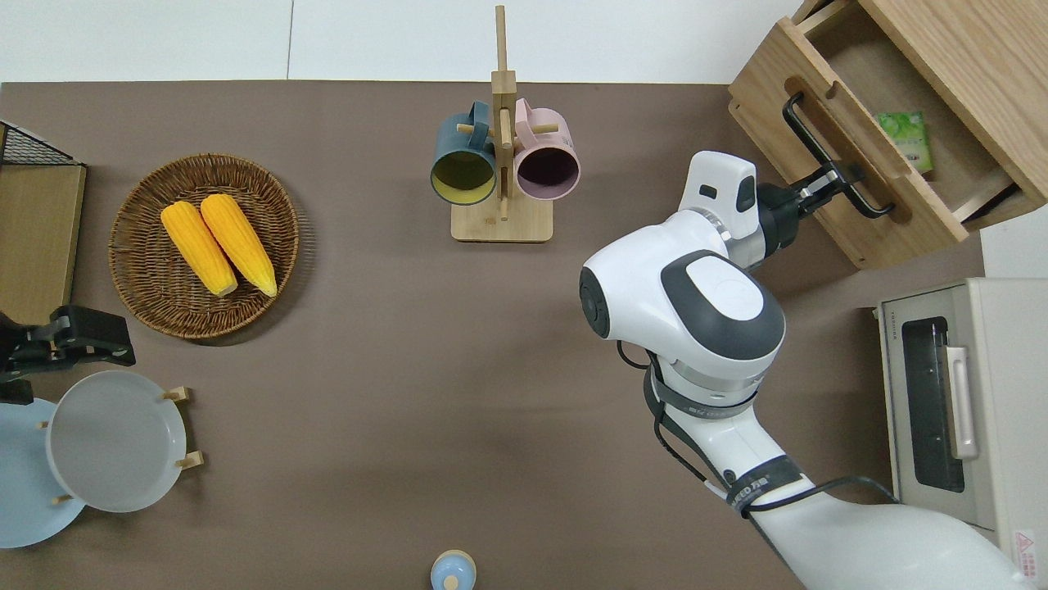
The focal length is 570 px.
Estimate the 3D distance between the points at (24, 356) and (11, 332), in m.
0.030
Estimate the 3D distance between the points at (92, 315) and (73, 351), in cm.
3.8
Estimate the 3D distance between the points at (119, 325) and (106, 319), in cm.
1.5
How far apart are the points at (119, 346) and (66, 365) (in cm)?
3.8
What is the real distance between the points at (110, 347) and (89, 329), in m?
0.032
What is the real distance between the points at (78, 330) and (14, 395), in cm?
13.6
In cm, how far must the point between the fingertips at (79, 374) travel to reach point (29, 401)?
4.4
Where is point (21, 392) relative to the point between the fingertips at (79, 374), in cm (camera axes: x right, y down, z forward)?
-3.8, 1.4, -1.6
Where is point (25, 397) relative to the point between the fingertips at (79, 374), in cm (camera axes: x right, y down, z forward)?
-3.7, 1.9, -1.3
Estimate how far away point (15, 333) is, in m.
0.412
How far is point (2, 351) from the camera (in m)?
0.398
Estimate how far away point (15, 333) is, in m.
0.412
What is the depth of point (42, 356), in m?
0.440
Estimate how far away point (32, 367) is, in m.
0.435
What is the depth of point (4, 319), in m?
0.407
